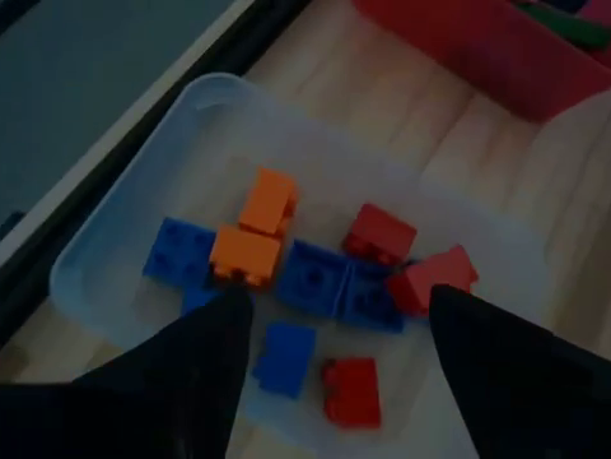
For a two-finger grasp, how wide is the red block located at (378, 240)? I'd say 0.031 m.
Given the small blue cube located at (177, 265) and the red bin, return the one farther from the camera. The red bin is the farther one.
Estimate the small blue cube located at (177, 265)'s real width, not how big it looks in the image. The small blue cube located at (177, 265): about 0.030 m.
